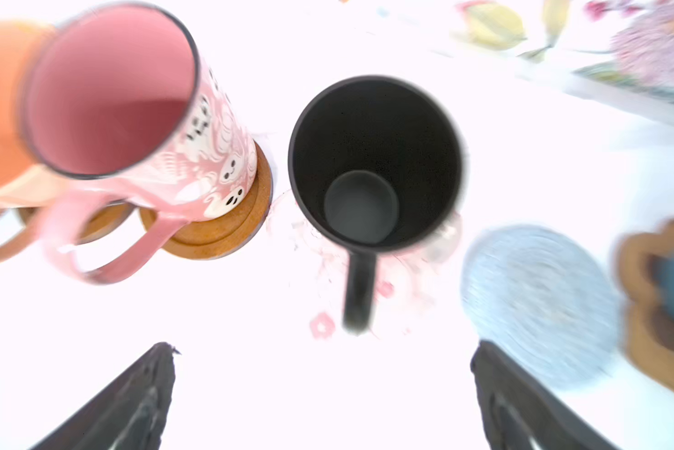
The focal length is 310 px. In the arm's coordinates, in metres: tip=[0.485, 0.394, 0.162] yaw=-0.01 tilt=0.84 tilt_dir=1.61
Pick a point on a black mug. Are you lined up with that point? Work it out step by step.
Black mug: at (373, 162)
Going straight down, the gripper lands at: (327, 331)
Offset right in the image ≈ 0.039 m
Offset up in the image ≈ 0.115 m
Image right, in the arm's axes = (cos(yaw), sin(yaw)) = (cos(-0.01), sin(-0.01)) = (1.000, -0.010)
Image up, in the arm's axes = (-sin(yaw), cos(yaw)) = (0.010, 1.000)
Move = offset right · image right + offset up · image up = 0.039 · (1.000, -0.010) + 0.115 · (0.010, 1.000) = (0.040, 0.115) m
Target = tip + move = (0.485, 0.394) + (0.040, 0.115) = (0.525, 0.509) m
Length of the move = √(0.040² + 0.115²) = 0.122 m
Lined up (within 0.02 m)? 0.122 ≥ 0.02, so no
